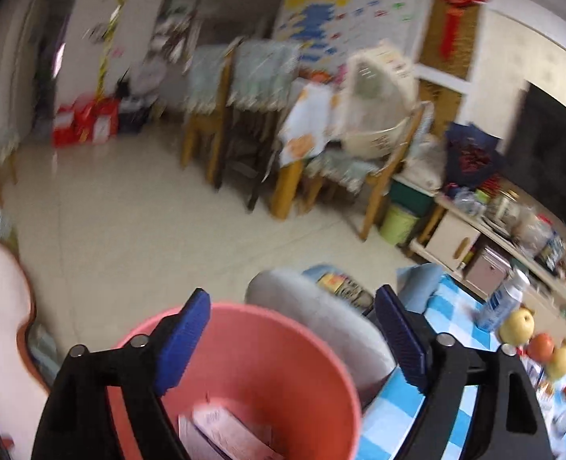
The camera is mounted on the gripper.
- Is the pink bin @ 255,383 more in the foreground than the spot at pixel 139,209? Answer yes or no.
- yes
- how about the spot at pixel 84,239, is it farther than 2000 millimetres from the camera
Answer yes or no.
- no
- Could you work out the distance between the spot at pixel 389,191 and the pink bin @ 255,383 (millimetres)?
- It comes to 1505 millimetres.
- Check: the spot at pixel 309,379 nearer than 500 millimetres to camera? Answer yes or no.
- yes
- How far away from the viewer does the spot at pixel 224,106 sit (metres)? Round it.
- 1.26 metres.
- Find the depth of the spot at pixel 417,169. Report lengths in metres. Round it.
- 1.36 metres from the camera.
